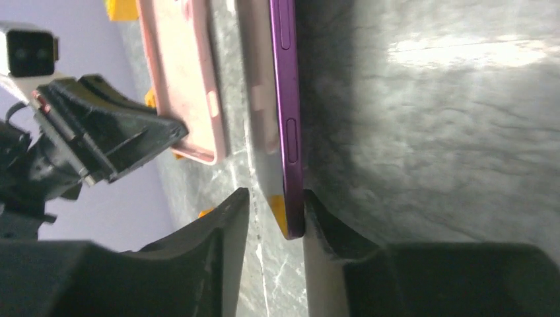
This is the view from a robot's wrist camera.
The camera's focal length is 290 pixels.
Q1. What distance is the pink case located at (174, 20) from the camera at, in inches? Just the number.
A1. 8.4

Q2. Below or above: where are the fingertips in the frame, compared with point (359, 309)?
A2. above

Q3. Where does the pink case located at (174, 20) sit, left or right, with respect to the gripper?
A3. left

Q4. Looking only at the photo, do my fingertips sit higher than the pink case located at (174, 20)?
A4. no

